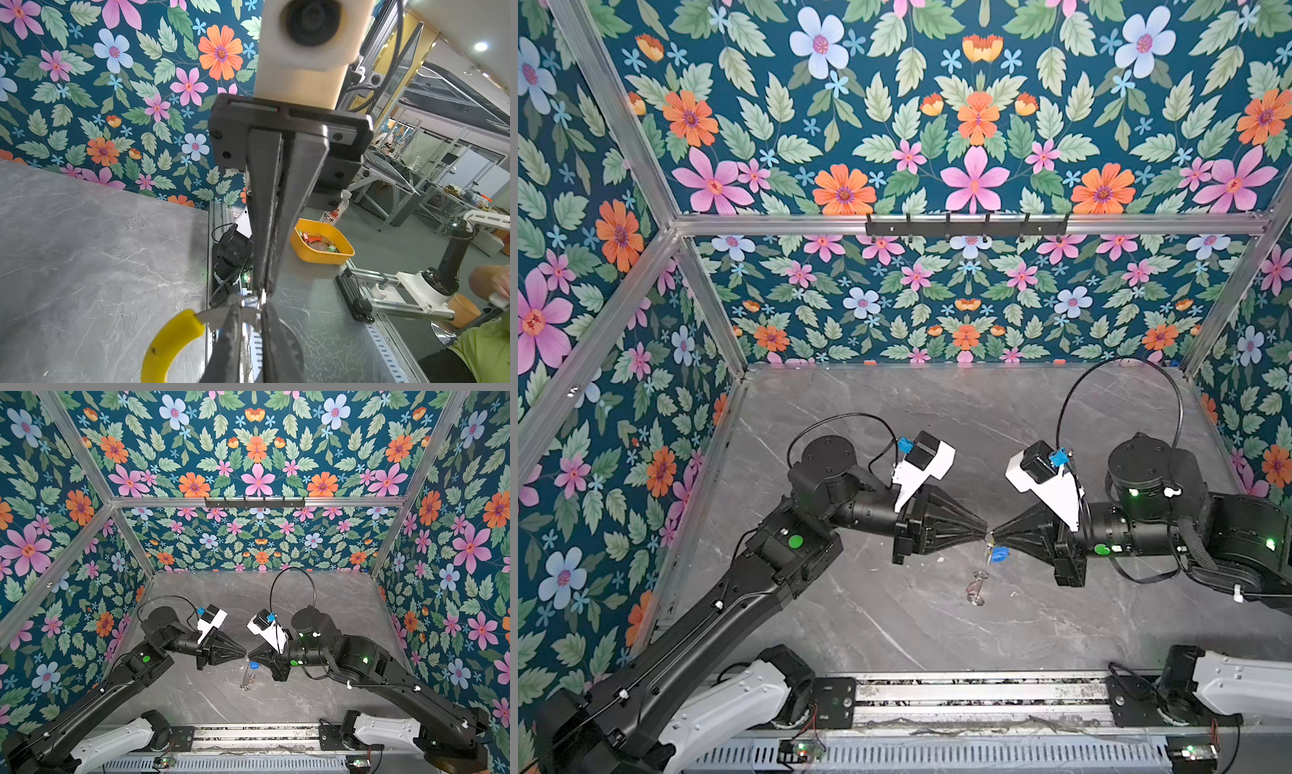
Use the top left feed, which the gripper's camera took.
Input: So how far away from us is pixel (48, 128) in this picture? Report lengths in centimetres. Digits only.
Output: 60.3
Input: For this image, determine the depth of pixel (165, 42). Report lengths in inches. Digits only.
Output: 21.8
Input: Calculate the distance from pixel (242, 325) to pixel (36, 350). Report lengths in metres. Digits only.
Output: 0.430
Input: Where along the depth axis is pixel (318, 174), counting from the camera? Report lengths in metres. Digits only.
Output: 0.126
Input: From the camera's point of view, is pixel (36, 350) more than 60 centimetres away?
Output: No.
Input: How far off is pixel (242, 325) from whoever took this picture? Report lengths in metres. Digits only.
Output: 0.078
